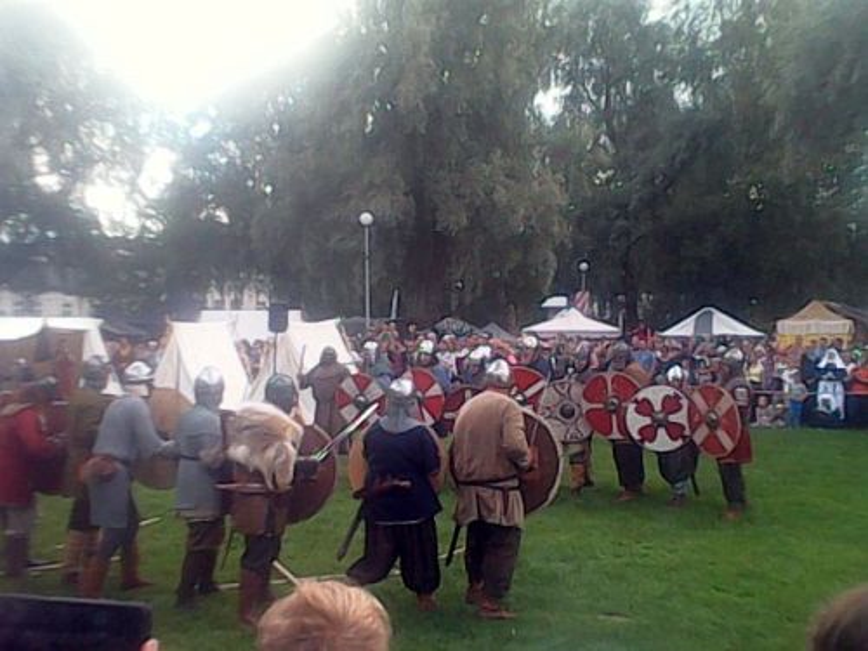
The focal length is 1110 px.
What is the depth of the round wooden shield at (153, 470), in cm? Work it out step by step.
Edges: (135, 472), (176, 472)
Real size ~ 29.3 cm
Size in the image = 176 - 135 = 41 px
Distance = focal length * real size / size in the image = 1110 * 29.3 / 41 = 793.2 cm
